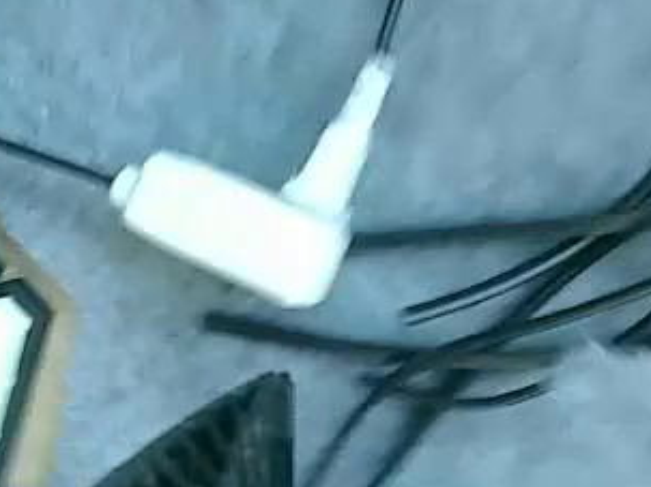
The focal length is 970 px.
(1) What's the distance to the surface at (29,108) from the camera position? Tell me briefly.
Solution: About 255 mm.
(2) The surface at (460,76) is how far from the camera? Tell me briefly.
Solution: 242 mm or so.
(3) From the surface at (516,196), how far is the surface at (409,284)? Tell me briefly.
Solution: About 36 mm.
